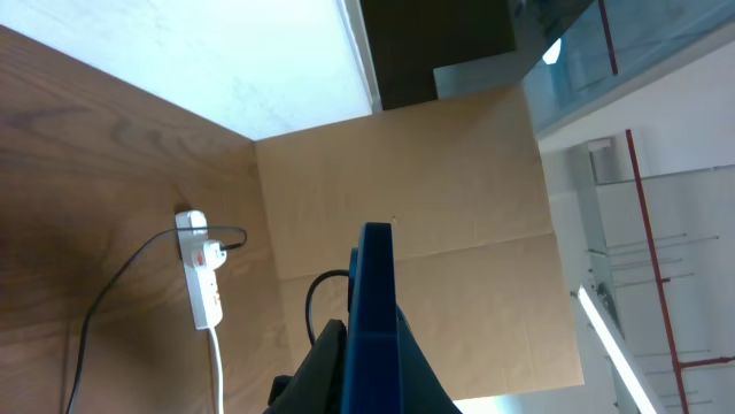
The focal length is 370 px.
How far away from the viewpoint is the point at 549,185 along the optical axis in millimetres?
3382

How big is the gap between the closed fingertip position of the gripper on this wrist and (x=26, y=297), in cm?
44.6

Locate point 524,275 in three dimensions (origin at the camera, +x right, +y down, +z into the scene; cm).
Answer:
(40.7, 17.9, 98.3)

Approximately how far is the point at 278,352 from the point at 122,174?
62.6 cm

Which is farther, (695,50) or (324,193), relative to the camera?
(695,50)

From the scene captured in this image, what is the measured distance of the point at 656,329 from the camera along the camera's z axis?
281.9 cm

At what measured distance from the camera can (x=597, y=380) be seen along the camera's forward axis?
3.30 m

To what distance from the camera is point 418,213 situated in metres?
1.02

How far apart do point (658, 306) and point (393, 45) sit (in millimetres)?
3120

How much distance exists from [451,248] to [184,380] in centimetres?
68.4

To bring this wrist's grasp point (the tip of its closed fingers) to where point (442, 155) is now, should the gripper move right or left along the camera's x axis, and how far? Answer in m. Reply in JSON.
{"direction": "right", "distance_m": 0.196}

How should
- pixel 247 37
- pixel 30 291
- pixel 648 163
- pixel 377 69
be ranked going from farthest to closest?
pixel 648 163, pixel 377 69, pixel 247 37, pixel 30 291

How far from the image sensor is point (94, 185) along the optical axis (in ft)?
1.58

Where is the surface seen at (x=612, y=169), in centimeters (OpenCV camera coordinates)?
(195.1, -30.5, 297.9)

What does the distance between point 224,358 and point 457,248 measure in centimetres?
61.8

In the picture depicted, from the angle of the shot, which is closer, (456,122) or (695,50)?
(456,122)

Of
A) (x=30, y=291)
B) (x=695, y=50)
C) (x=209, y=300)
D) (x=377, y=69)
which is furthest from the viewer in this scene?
(x=695, y=50)

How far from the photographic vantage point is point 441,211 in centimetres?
100.9

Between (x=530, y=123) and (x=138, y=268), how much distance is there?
3.037ft

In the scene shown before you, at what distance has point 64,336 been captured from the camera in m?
0.40

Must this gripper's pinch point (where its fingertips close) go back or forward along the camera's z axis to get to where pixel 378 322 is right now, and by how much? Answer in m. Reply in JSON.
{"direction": "back", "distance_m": 0.023}

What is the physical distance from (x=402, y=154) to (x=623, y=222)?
264.8cm

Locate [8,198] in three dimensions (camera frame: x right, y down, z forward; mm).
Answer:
(-364, -9, 372)

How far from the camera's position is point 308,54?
574 millimetres

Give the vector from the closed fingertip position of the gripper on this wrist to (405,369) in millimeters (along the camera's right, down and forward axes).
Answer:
(7, -5, -29)

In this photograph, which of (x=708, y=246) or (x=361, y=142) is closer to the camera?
(x=361, y=142)

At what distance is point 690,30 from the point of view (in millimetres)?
2056
